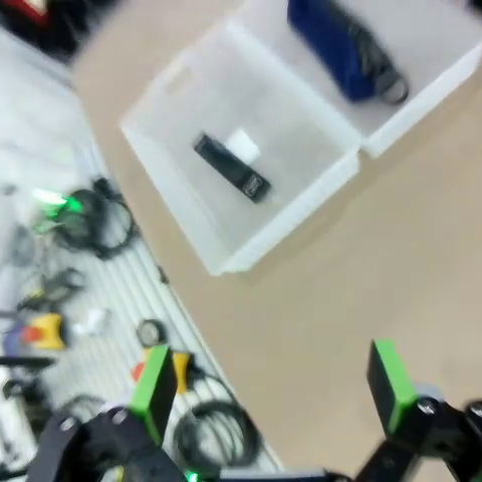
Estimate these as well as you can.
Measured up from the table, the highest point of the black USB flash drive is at 4.6 centimeters.
